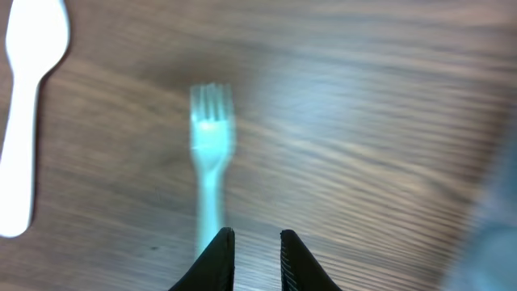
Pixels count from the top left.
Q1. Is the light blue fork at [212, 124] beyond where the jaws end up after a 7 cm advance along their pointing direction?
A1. Yes

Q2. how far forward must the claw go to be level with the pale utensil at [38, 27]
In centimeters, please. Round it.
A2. 10

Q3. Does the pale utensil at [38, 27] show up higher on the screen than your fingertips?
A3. Yes

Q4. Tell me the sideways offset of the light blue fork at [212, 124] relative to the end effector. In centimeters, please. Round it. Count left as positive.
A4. 3

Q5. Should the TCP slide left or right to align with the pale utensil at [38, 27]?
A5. left

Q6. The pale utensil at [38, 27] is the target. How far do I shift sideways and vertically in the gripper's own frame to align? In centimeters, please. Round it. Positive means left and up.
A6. 13, 7

